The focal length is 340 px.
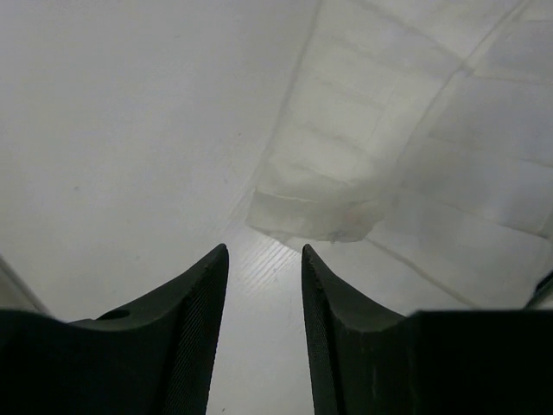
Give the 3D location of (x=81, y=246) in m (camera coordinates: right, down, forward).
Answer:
(-0.237, 0.044, 0.410)

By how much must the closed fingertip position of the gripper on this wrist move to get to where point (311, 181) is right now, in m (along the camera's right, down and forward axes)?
(0.040, -0.044, 0.179)

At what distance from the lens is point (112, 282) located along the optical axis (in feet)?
1.316

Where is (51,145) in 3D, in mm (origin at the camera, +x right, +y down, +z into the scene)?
(-276, -80, 412)

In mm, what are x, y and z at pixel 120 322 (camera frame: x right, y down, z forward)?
(-30, 22, 65)

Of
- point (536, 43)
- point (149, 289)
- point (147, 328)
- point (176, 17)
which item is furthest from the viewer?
point (149, 289)

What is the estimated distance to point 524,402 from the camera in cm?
2.9

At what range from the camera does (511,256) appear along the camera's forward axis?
28.7cm

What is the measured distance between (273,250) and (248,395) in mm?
163

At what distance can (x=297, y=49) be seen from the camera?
32.3cm

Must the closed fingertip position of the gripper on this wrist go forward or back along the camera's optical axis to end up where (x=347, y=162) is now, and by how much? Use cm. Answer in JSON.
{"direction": "forward", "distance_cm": 16.8}

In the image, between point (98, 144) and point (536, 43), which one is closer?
point (536, 43)

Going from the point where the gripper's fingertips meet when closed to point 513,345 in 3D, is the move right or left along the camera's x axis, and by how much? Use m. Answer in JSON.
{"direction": "right", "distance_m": 0.029}

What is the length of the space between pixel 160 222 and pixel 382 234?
0.236 m

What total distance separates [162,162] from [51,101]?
17.3 cm

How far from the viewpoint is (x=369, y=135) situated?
311 millimetres

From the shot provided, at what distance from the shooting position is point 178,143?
364 millimetres

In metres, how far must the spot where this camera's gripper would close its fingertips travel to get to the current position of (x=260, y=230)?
0.197

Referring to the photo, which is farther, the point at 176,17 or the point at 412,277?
the point at 176,17

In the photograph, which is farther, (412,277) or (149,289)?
(149,289)

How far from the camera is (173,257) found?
37.6cm

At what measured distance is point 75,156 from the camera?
0.403 metres

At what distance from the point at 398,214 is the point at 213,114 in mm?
209

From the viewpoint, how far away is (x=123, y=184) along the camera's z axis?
387mm

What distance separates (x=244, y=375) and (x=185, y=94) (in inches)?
12.07

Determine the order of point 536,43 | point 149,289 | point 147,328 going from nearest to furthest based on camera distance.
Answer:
point 147,328, point 536,43, point 149,289

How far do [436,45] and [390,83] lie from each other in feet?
0.157
